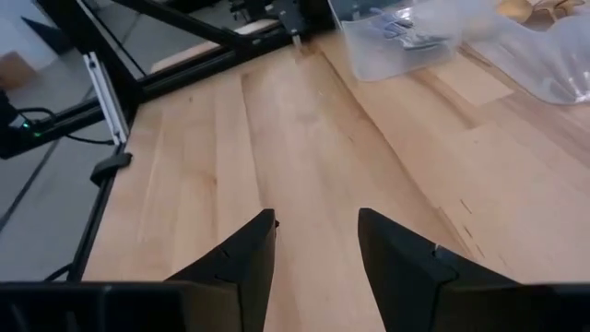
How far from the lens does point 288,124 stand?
372 millimetres

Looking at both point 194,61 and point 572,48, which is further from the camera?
point 194,61

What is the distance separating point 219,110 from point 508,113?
1.167ft

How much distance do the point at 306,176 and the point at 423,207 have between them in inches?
4.46

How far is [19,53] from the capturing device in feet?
10.486

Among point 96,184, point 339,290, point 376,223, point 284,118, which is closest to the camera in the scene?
point 376,223

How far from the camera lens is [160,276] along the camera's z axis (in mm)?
272

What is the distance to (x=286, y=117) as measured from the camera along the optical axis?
382mm

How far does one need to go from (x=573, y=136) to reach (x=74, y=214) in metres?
0.559

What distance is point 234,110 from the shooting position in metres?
0.433

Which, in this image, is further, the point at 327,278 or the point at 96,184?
the point at 96,184

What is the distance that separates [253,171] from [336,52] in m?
0.250

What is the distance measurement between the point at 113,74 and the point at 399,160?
47.8cm

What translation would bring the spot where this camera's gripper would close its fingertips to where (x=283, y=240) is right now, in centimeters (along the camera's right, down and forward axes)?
(-1.8, 4.5, 15.1)

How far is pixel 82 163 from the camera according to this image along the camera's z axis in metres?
0.495

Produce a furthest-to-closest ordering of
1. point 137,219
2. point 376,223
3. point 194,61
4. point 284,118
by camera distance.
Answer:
point 194,61 → point 284,118 → point 137,219 → point 376,223

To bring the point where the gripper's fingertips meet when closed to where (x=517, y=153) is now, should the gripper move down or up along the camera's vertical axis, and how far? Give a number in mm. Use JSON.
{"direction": "up", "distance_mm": 30}

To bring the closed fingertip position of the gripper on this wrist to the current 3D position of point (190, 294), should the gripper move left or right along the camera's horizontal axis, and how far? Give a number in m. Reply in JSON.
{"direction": "left", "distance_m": 0.022}

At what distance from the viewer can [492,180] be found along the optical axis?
24.0 cm

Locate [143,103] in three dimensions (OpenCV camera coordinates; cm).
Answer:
(-27.2, -11.7, 54.3)

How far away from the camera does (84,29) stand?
44.8cm

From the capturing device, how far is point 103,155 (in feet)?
1.591

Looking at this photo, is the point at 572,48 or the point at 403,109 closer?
the point at 572,48

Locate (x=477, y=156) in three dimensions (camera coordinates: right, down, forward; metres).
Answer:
(0.162, -0.010, 0.259)

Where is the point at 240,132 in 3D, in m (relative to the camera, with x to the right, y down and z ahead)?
(-0.068, -0.046, 0.390)

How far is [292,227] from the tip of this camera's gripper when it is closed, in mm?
161

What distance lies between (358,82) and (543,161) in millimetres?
217
